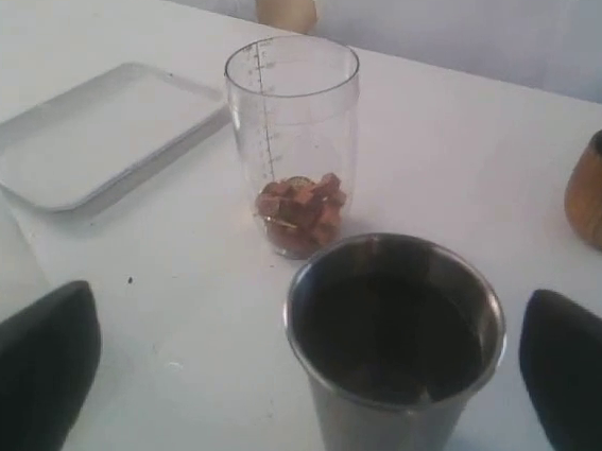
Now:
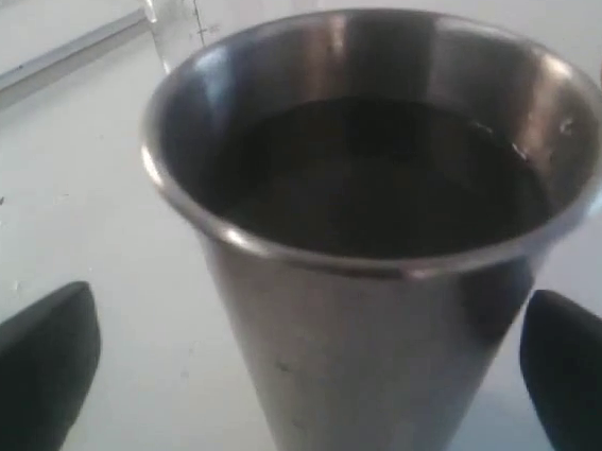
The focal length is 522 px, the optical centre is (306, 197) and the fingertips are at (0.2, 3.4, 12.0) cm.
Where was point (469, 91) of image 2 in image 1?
[450, 288]
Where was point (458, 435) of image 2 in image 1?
out of view
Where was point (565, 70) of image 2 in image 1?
[495, 304]
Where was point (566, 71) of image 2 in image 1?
[495, 305]
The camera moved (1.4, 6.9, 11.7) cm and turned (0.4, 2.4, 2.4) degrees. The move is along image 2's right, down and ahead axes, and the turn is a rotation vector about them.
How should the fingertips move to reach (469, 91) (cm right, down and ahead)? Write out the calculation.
In image 1: (450, 288)
Lens distortion: small
With the camera's turn undone = (450, 288) rotated by (-0.4, -2.4, -2.4) degrees = (431, 285)
Shift in y = 285 - 91 = 194 px
Pixels from centre = 285 - 197 = 88 px
Depth = (focal length * move down - pixels from centre * move ahead) / shift = (522 * 6.9 - 88 * 11.7) / 194 = (3601.8 - 1029.6) / 194 = 2572.2 / 194 = 13.3 cm
Right of the camera = (x - centre x) * depth / focal length = (469 - 306) * 13.3 / 522 = 4.2 cm
Down from the camera = (y - centre y) * depth / focal length = (91 - 197) * 13.3 / 522 = -2.7 cm
Offset = (right, down, depth) - fingertips = (4.2, -2.7, 13.3) - (0.2, 3.4, 12.0) = (4.0, -6.1, 1.3) cm
Between the fingers? no
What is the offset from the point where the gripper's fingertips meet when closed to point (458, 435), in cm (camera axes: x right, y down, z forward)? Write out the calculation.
In image 1: out of view, so can't triangulate
Estimated depth ≈ 17.2 cm
Right of the camera = (x - centre x) * depth / focal length = (458 - 306) * 17.2 / 522 = 5.0 cm
Down from the camera = (y - centre y) * depth / focal length = (435 - 197) * 17.2 / 522 = 7.8 cm
Offset = (right, down, depth) - fingertips = (5.0, 7.8, 17.2) - (0.2, 3.4, 12.0) = (4.8, 4.4, 5.2) cm
Between the fingers? no
